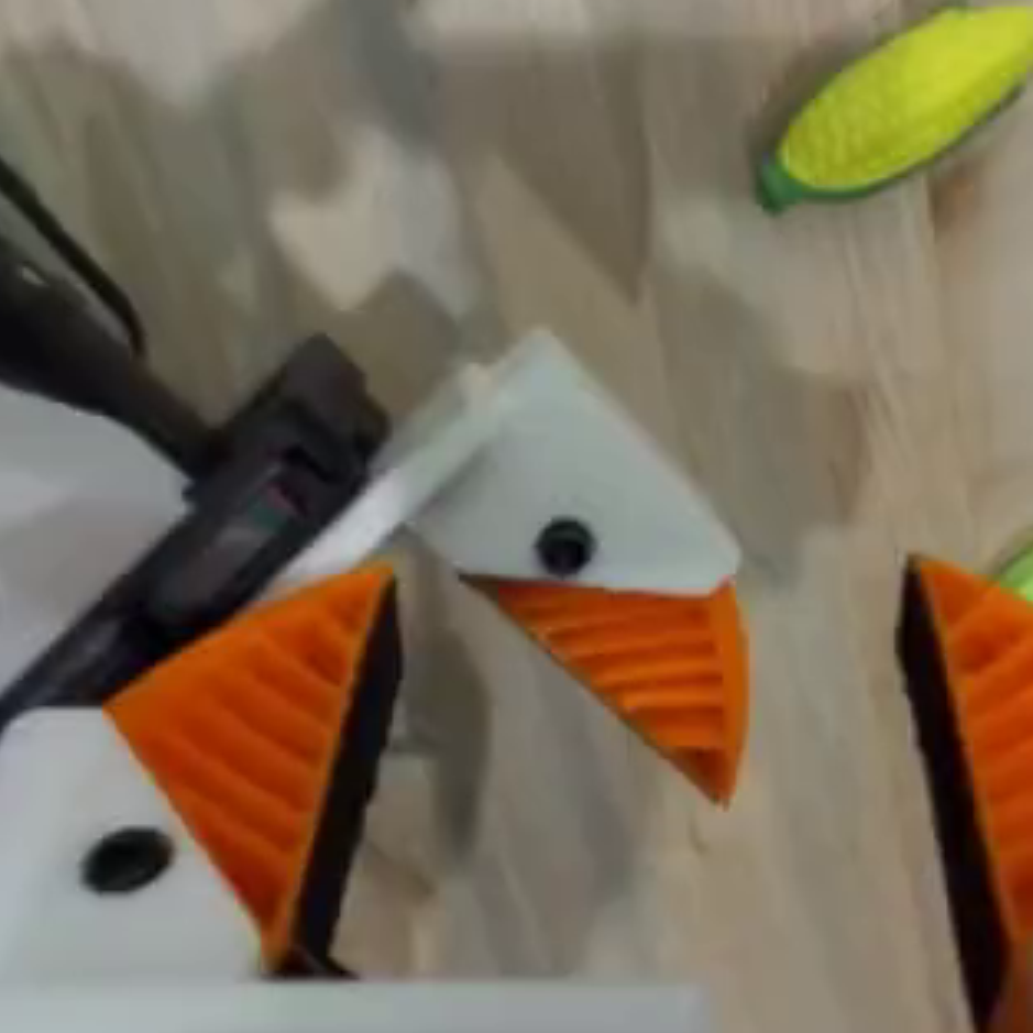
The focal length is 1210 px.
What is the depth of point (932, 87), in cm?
33.4
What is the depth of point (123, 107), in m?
0.346
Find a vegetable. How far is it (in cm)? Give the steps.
Pixel: (902, 100)
Edges: (865, 53), (936, 160)
Size in pixels = sqrt((936 - 865)^2 + (160 - 53)^2) = 128 px
True size: about 3.6 cm
Depth = focal length * true size / size in pixels = 1210 * 3.6 / 128 = 34.0 cm
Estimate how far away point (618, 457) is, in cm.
20.6
